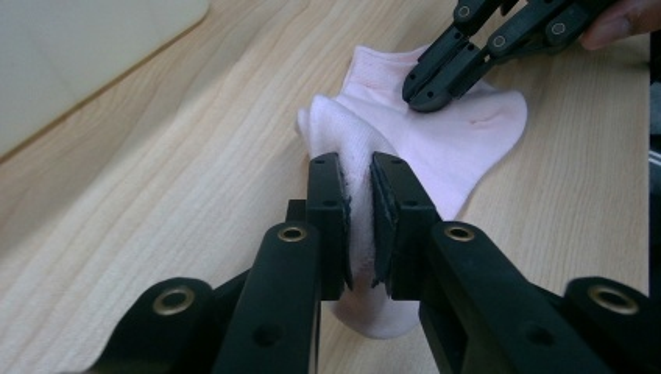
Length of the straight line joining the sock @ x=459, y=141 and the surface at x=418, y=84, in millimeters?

36 mm

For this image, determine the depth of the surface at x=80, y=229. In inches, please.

5.4 in

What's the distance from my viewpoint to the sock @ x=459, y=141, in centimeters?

17.5 cm

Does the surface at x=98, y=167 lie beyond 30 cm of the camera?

No

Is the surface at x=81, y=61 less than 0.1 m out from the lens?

No

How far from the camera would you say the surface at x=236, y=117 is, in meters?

0.177 m

